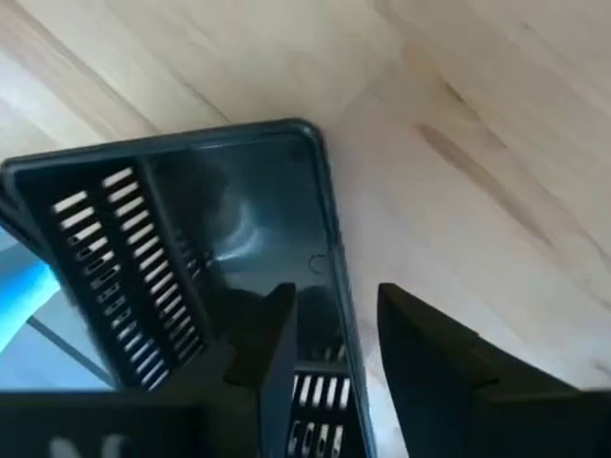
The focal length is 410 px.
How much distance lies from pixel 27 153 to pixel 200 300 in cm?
12.3

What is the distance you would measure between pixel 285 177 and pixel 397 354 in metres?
0.100

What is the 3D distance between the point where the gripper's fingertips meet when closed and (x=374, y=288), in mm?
86

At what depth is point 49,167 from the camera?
0.128 metres

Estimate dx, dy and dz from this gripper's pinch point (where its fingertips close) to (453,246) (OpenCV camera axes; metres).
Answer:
(0.051, -0.011, 0.061)

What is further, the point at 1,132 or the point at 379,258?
the point at 1,132

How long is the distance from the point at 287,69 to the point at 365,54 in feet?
0.098

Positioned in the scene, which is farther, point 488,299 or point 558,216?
point 488,299

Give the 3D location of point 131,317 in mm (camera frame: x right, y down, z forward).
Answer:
(-73, 37, 172)

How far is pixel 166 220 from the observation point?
194 mm

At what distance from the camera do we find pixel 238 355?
65 millimetres

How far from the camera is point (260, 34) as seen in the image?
0.494ft

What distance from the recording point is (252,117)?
168 millimetres

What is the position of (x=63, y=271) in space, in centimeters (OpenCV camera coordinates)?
(-8.3, 1.5, 14.1)

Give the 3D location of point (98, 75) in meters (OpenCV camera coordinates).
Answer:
(-0.092, -0.068, 0.181)

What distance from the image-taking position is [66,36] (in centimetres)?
17.6

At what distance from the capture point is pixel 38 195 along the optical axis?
0.434ft

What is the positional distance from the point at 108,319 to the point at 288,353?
0.118 m

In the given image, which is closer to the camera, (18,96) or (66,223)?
(66,223)

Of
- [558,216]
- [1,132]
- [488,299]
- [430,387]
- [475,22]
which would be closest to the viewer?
[430,387]

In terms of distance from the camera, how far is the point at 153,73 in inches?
6.77

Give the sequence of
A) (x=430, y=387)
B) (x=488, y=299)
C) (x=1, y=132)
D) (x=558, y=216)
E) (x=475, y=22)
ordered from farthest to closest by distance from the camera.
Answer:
(x=1, y=132) → (x=488, y=299) → (x=558, y=216) → (x=475, y=22) → (x=430, y=387)

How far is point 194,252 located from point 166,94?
0.074 meters

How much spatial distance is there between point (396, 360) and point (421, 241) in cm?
9.2

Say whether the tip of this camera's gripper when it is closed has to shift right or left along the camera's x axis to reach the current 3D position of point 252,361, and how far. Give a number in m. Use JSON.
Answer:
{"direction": "left", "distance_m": 0.019}

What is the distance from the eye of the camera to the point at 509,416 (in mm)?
50

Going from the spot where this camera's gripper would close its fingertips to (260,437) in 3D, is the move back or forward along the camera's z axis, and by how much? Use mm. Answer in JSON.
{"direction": "back", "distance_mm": 61}
